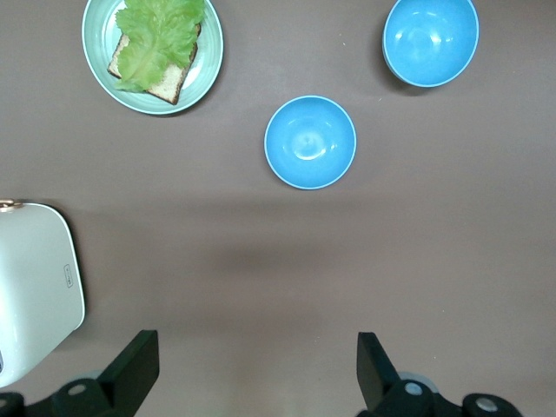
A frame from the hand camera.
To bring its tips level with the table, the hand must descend 16 inches.
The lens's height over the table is 22 inches.
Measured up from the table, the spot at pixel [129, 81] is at 1 inch.
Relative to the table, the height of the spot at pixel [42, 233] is 3 inches.
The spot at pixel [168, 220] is 0 inches above the table.
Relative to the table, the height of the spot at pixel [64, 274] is 2 inches.
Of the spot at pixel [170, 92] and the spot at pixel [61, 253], the spot at pixel [61, 253] is higher.
